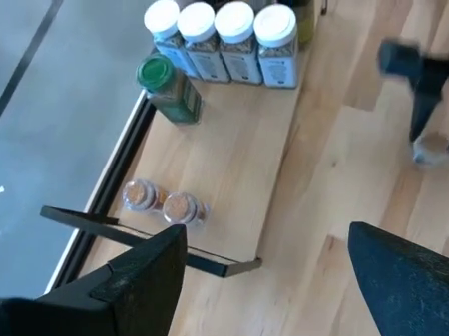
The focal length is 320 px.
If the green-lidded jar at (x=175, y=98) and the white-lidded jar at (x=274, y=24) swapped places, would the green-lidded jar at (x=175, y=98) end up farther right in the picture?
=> yes
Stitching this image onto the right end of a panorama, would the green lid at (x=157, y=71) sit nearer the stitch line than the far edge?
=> yes
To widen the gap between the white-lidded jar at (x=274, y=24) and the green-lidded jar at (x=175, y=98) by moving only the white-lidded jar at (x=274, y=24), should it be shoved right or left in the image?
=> right
